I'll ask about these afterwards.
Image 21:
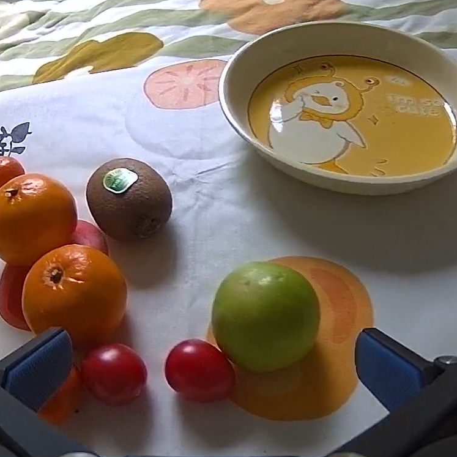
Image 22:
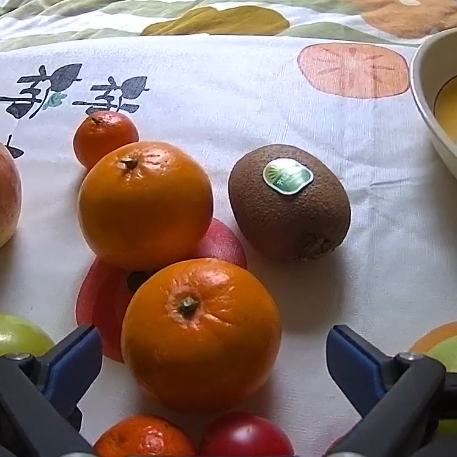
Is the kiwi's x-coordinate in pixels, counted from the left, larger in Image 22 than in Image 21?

yes

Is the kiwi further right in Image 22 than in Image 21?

yes

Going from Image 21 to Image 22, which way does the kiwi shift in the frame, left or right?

right

